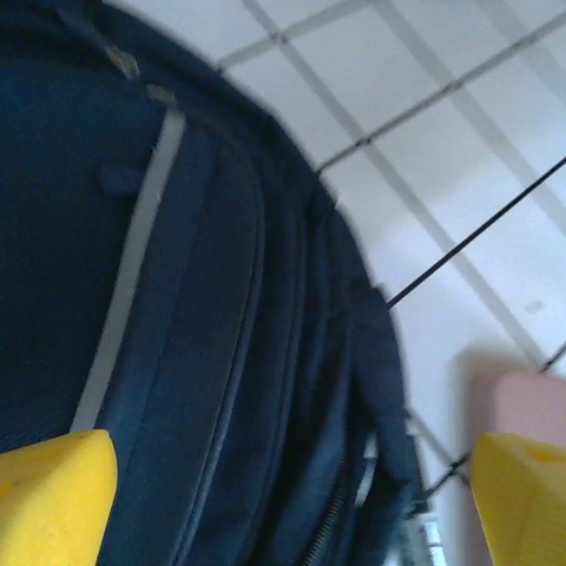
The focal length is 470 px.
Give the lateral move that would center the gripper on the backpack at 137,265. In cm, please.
For the backpack at 137,265: 6.6 centimetres to the left.
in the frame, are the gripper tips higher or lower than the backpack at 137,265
In the frame, the gripper tips appear lower than the backpack at 137,265.
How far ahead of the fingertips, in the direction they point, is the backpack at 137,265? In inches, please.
The backpack at 137,265: 4.5 inches.
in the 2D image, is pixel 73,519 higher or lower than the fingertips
Pixel 73,519 is lower in the 2D image.
